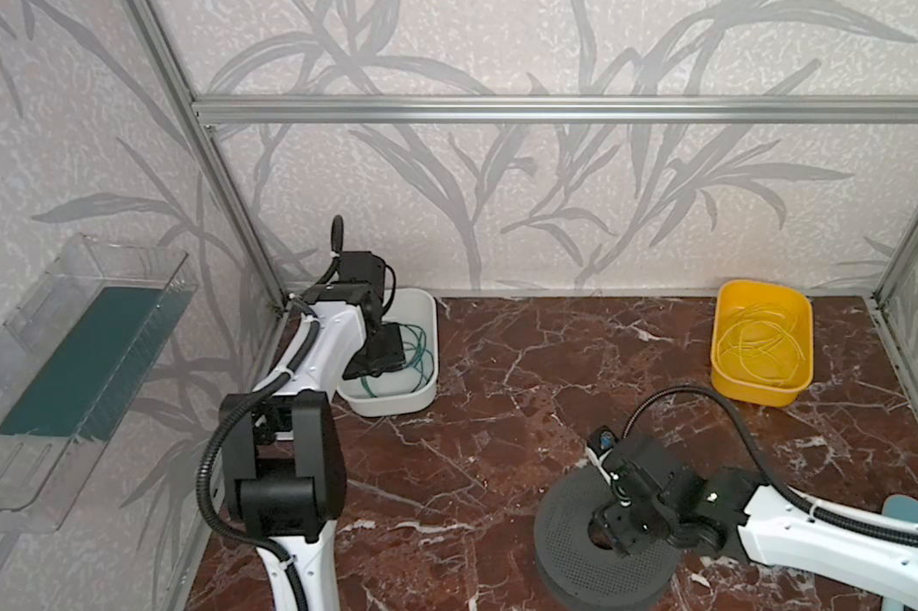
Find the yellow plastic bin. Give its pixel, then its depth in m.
(761, 348), 1.134 m
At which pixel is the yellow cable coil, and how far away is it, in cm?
(766, 343), 113.5 cm
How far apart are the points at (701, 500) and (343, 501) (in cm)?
34.6
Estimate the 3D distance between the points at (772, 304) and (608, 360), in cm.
32.4
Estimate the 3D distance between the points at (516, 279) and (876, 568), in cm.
88.5
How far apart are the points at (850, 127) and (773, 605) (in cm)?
74.2
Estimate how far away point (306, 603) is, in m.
0.610
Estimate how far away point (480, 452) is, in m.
1.017
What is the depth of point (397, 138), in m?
1.025
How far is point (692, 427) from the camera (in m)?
1.049
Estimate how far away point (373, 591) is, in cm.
87.7
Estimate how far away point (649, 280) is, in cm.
126.2
